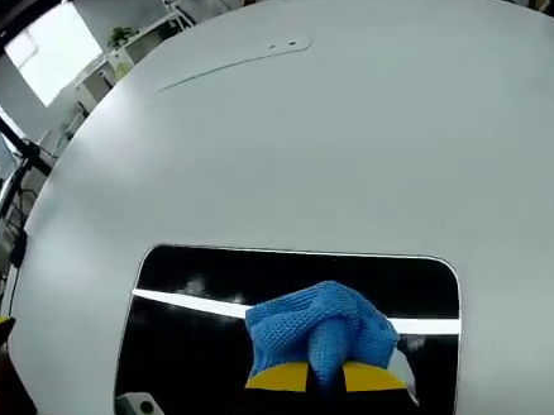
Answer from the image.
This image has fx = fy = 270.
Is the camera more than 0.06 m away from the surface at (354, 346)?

Yes

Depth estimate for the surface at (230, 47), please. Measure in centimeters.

Approximately 46.7 cm.

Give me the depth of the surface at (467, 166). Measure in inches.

Depth: 6.3 in.

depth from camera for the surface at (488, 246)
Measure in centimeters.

About 12.5 cm from the camera.

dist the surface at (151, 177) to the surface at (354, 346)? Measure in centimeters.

27.2 cm

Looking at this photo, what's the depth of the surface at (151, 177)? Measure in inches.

It's roughly 11.1 in from the lens.

